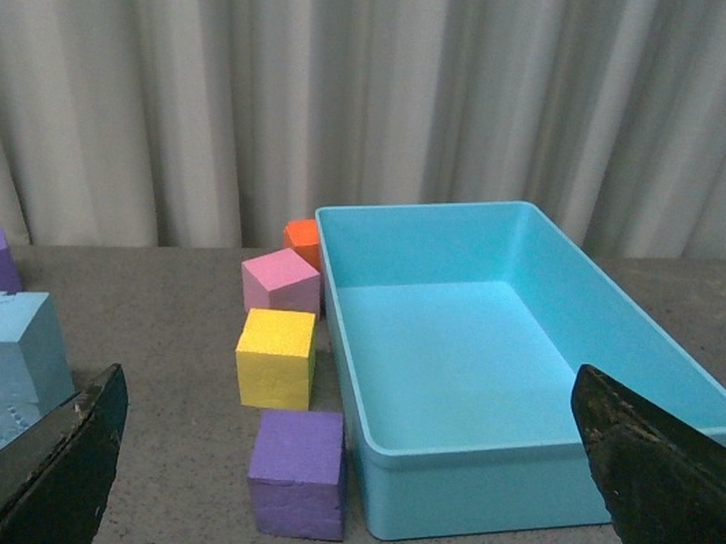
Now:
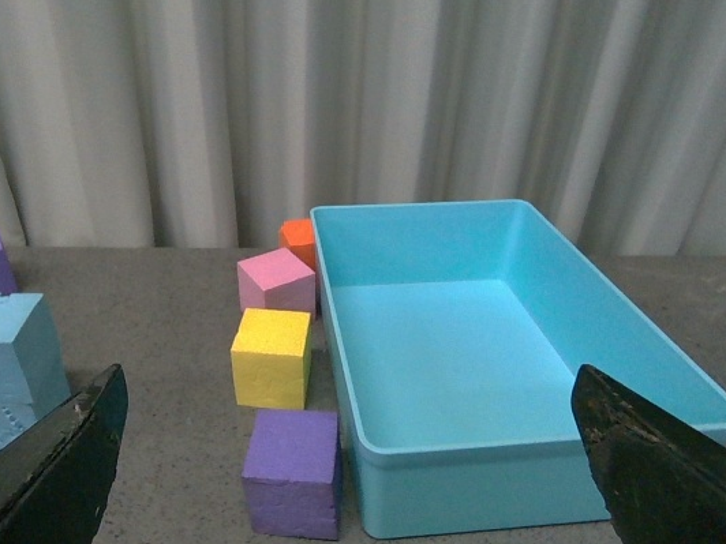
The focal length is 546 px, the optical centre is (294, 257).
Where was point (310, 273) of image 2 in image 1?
[315, 273]
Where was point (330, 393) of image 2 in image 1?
[335, 394]
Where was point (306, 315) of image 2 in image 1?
[311, 316]
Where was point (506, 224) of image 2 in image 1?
[511, 226]
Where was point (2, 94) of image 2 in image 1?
[7, 93]
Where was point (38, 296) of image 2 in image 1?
[44, 295]
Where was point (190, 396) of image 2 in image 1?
[194, 395]
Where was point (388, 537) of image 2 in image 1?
[393, 539]
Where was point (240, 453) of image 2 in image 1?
[245, 453]
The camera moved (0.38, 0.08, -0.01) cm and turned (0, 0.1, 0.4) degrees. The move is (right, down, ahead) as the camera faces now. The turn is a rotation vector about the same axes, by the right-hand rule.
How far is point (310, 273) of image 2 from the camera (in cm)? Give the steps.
In image 1: (315, 273)
Lens distortion: small
Without the rotation = (315, 273) rotated by (0, -0.1, -0.4) degrees = (314, 273)
Disparity in x = 314 - 310 = 4 px, too small to triangulate
Depth ≈ 54.5 cm
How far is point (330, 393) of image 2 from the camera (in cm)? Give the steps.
In image 1: (335, 394)
Lens distortion: small
Without the rotation = (335, 394) rotated by (0, -0.1, -0.4) degrees = (335, 394)
Disparity in x = 335 - 330 = 5 px, too small to triangulate
Depth ≈ 48.5 cm
